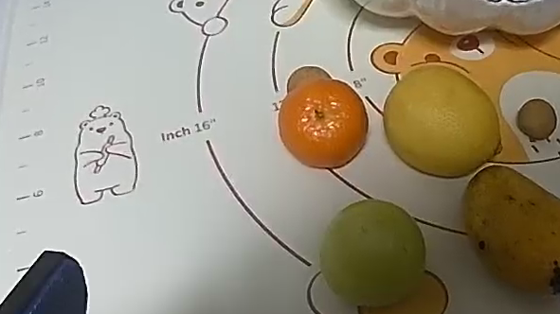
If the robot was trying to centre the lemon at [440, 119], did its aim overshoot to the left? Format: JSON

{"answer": "yes"}

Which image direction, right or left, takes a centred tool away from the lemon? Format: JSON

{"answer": "left"}

